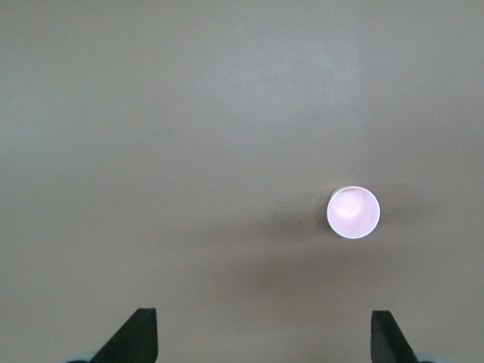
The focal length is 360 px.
Does the right side of the frame lie nearer to the pink cup than the left side does?
Yes
For a narrow frame that holds only half the photo, right or left, which half should go in so the pink cup is included?
Right
